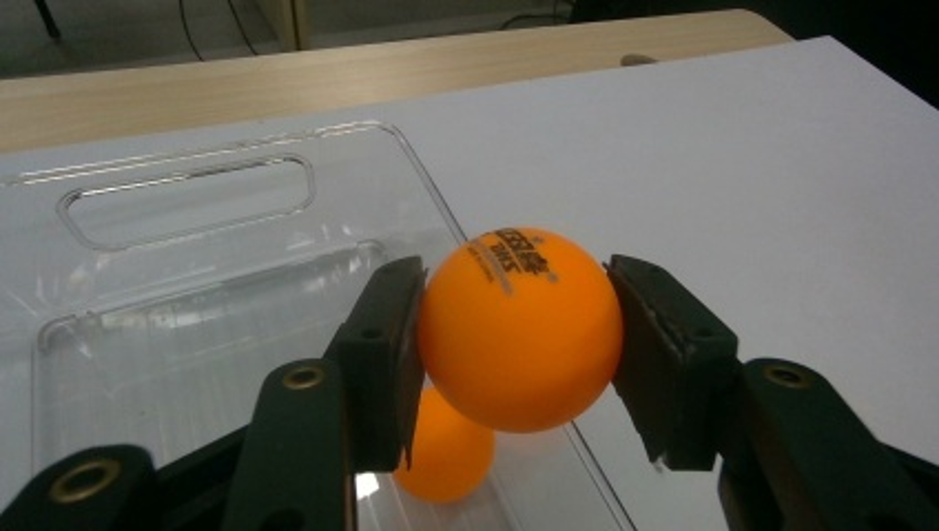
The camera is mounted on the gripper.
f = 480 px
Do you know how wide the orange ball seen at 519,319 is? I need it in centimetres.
Side to side, the width of the orange ball seen at 519,319 is about 3.3 cm.
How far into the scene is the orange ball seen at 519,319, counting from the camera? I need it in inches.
The orange ball seen at 519,319 sits 2.7 in from the camera.
